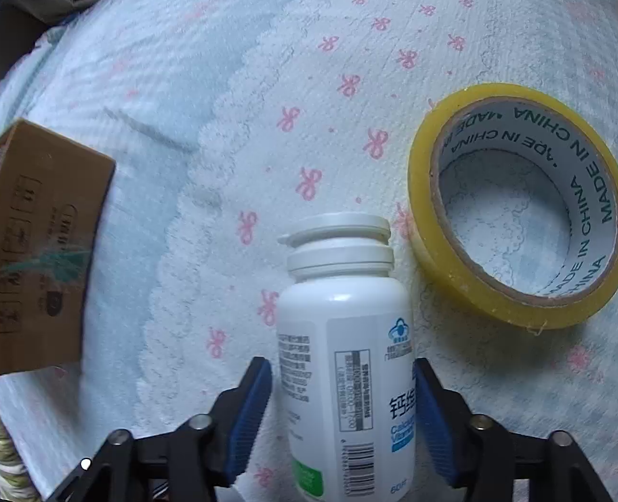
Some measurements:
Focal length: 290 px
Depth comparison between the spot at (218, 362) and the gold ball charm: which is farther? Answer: no gold ball charm visible
what depth is the spot at (183, 452) at
Measure in centimeters. Digits only. Answer: 5.8
Give me the range from the camera to the yellow tape roll @ (524, 203). Measure in centimeters. Digits only. Answer: 10.2
How far is it from the spot at (168, 425) over to the spot at (211, 142) in centimeters? Digits only. Answer: 16.4
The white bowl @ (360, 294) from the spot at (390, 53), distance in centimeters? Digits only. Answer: not in frame
At which pixel can you see the white pill bottle, and how far away, in centimeters? Answer: (347, 375), 7.5 centimetres
